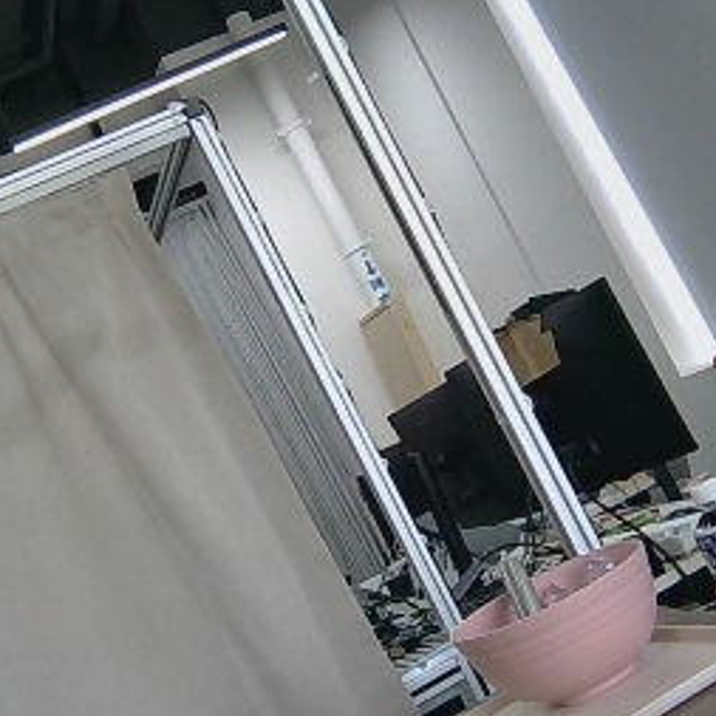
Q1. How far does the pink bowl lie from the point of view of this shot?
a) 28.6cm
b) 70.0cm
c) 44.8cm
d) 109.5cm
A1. d)

